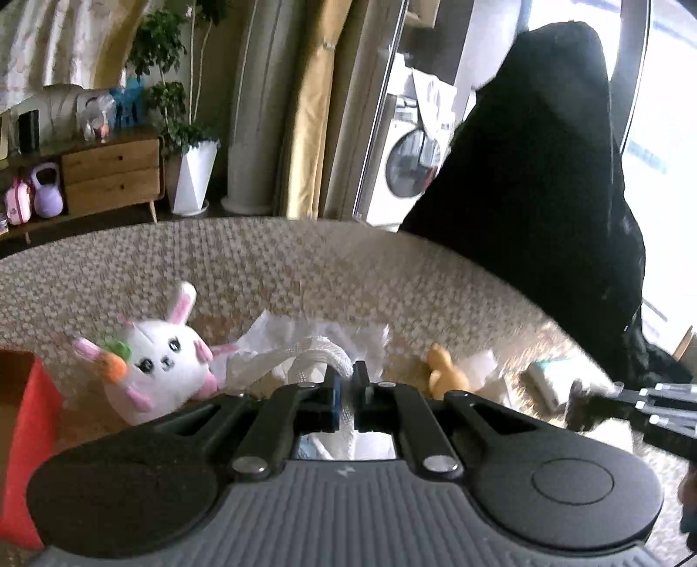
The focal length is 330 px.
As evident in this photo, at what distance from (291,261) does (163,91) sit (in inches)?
54.82

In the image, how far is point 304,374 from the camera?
15.0cm

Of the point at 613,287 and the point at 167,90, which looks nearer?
the point at 613,287

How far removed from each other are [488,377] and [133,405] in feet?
1.210

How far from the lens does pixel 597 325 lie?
0.663 metres

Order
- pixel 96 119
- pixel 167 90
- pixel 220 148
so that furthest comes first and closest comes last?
1. pixel 220 148
2. pixel 167 90
3. pixel 96 119

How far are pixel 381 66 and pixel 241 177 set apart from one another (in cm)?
93.9

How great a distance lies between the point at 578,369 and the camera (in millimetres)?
406

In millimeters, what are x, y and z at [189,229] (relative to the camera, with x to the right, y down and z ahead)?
(-291, -114, 552)

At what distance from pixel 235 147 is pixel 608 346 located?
180.9cm

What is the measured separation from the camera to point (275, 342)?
14.77 inches

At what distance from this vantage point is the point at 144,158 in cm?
123.2

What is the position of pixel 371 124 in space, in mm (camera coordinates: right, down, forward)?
(127, -816, 1453)

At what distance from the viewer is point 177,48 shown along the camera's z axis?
42.56 inches

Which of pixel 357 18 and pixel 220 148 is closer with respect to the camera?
pixel 357 18

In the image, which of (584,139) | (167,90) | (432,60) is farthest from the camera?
(432,60)

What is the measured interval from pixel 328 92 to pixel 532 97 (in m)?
1.060

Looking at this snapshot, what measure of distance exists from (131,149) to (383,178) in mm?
1367

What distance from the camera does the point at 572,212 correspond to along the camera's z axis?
62.4 centimetres

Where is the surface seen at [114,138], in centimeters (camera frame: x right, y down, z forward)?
(-110.2, -72.8, 114.2)

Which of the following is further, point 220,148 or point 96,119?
point 220,148

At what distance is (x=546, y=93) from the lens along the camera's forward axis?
1.901ft

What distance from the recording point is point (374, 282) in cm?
53.0
